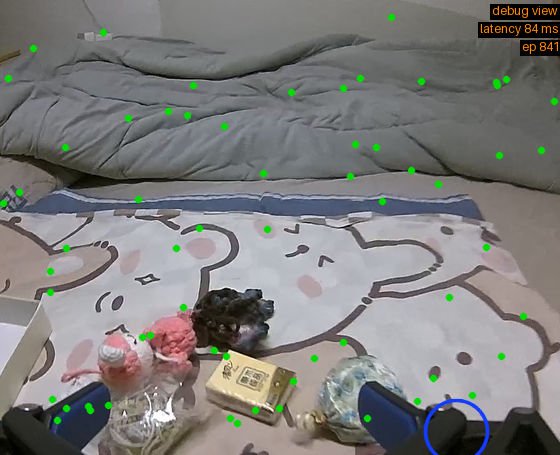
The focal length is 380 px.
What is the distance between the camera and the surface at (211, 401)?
around 13.5 inches
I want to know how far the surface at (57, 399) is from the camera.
around 11.8 inches
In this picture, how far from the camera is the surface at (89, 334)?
around 16.1 inches
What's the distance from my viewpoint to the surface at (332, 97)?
around 33.8 inches
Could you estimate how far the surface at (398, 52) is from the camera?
around 38.3 inches
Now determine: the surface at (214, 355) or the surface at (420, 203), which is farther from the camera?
the surface at (420, 203)
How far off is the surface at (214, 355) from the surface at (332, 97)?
around 26.3 inches
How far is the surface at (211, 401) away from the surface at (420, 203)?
around 20.3 inches
